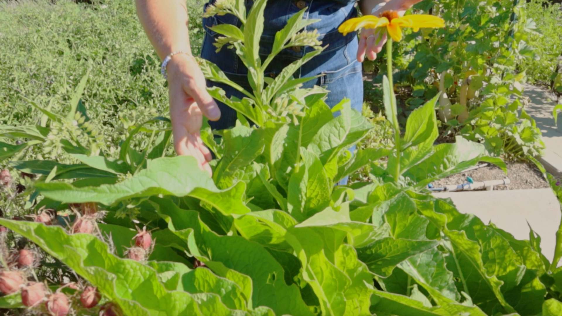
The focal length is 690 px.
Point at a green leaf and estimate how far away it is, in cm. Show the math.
Location: (155, 184)
Edge pixels: (35, 186), (244, 186)
Size in pixels = 244 - 35 = 209 px
Actual size ≈ 24.2 cm
Depth = focal length · actual size / size in pixels = 690 · 24.2 / 209 = 79.9 cm
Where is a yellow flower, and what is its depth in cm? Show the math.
Location: (392, 23)
Edge pixels: (340, 25), (444, 22)
Size in pixels = √((444 - 340)² + (25 - 22)²) = 104 px
Actual size ≈ 14.2 cm
Depth = focal length · actual size / size in pixels = 690 · 14.2 / 104 = 94.2 cm
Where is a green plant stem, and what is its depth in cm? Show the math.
Location: (394, 109)
Edge pixels: (387, 34), (397, 181)
Size in pixels = √((397 - 387)² + (181 - 34)²) = 147 px
Actual size ≈ 20.1 cm
Depth = focal length · actual size / size in pixels = 690 · 20.1 / 147 = 94.3 cm
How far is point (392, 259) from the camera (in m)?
0.873
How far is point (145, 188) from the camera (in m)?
0.776
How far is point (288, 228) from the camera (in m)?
0.843
